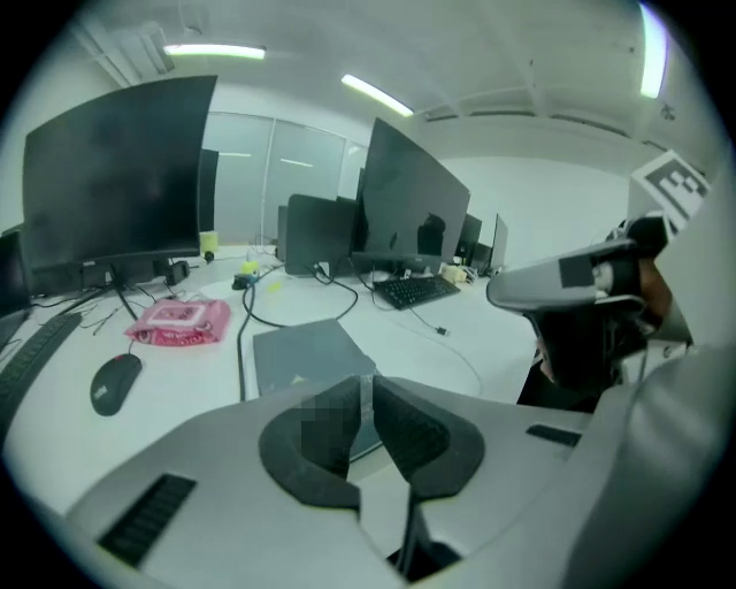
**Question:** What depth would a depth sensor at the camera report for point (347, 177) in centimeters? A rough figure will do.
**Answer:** ~295 cm

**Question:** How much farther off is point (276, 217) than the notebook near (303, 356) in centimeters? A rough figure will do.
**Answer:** ~234 cm

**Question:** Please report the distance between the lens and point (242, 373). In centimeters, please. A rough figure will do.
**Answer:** ~18 cm

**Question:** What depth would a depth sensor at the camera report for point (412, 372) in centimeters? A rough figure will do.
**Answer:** ~26 cm

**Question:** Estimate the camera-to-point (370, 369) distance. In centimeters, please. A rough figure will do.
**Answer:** ~22 cm

